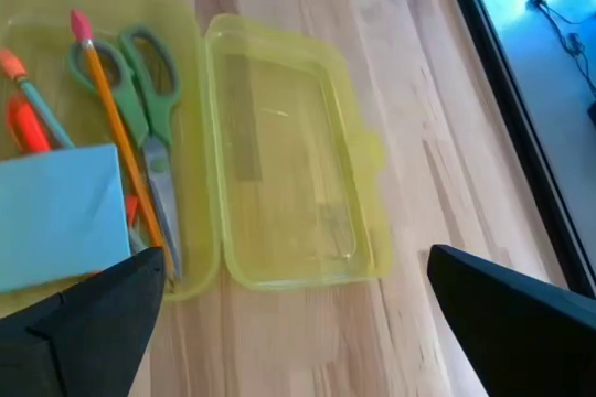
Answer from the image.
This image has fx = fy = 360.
Question: Which way would a fan aimed from the orange pencil @ column 119, row 132 at the red marker @ column 28, row 127 push the air, right or left as seen by the camera?
Answer: Left.

Question: If I drag the green pencil @ column 39, row 105 straight toward the base rest green-handled scissors @ column 146, row 122, which way does it move in the image, right or left?
Answer: Right.

Question: Of the gripper's right or left sides in the wrist camera view, which one has the green pencil @ column 39, row 105?
Answer: Left.

Question: To slide the base rest green-handled scissors @ column 146, row 122 away from the centre of the photo, which side of it should you push on, left or right?
Answer: Right.

